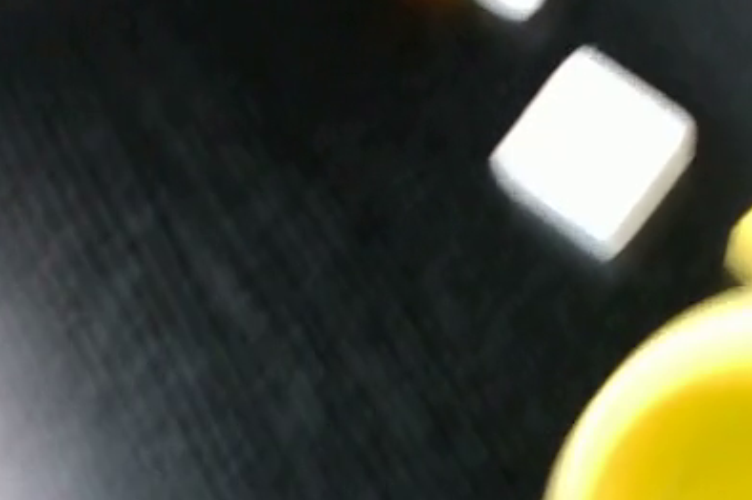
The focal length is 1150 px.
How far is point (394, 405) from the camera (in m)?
0.304
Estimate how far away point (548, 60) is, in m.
0.315
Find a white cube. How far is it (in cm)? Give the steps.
Location: (602, 147)
Edges: (532, 103), (661, 201)
Apparent size = √((661 − 532)² + (201 − 103)²) = 162 px
Physical size ≈ 4.3 cm
Distance = focal length × physical size / apparent size = 1150 × 4.3 / 162 = 30.5 cm
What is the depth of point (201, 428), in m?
0.307
